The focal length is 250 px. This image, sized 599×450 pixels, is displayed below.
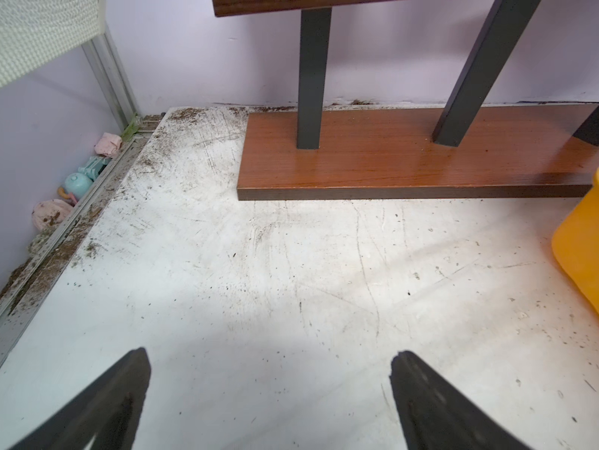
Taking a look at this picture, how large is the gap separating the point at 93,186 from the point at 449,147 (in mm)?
423

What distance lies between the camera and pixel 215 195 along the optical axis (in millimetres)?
264

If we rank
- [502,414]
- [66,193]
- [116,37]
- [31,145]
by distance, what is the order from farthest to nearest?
1. [116,37]
2. [66,193]
3. [31,145]
4. [502,414]

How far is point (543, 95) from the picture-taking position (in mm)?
408

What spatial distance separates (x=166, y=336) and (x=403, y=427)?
0.498 ft

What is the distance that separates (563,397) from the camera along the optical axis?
16.6 centimetres

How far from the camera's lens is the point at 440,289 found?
8.13 inches

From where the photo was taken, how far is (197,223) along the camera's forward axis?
23.8 centimetres

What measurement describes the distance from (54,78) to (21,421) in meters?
0.337

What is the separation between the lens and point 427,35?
1.177 ft

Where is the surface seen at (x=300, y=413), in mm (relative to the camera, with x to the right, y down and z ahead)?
(-1, 103, 150)

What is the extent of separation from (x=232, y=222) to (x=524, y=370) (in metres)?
0.233

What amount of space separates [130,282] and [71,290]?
0.048m

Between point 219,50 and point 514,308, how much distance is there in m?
0.429

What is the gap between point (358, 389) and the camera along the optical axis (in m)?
0.160

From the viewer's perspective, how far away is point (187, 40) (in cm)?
34.6

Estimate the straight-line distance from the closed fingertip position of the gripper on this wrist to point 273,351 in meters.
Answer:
0.081

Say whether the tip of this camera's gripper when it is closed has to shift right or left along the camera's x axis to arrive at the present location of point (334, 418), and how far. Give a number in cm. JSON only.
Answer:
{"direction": "right", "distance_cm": 3.0}

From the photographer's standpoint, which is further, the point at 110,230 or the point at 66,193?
the point at 66,193

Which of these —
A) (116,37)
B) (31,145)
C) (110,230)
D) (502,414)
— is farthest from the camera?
(116,37)

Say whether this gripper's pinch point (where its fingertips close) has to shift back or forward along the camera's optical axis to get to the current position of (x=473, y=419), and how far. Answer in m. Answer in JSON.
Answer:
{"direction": "back", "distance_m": 0.027}

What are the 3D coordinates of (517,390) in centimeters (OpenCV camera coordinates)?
(12.9, 9.2, 16.7)

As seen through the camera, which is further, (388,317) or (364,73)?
(364,73)

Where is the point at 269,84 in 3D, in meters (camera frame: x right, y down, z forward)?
(-0.049, -0.207, 0.390)

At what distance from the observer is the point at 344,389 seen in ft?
0.523

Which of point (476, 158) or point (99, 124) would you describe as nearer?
point (476, 158)

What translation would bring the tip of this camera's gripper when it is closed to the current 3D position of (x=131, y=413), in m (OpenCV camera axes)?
(-0.046, 0.010, -0.016)
